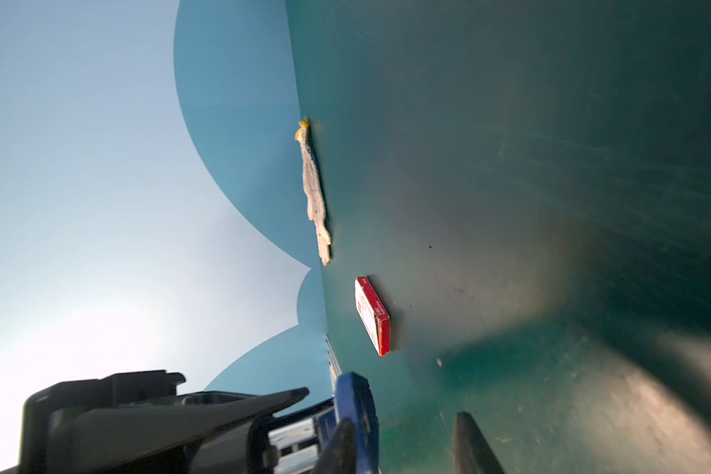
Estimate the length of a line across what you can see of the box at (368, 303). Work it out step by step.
Actual size ~ 7.4 cm
Opposite edges: (356, 279), (390, 348)
Size in pixels = sqrt((390 - 356)**2 + (348 - 279)**2) = 77 px
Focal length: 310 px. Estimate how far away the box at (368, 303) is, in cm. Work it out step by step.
Distance = focal length * actual size / size in pixels = 310 * 7.4 / 77 = 29.8 cm
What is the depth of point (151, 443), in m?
0.12
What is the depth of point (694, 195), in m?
0.07
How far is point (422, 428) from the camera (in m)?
0.24
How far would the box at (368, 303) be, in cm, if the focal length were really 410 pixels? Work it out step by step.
Distance = focal length * actual size / size in pixels = 410 * 7.4 / 77 = 39.4 cm
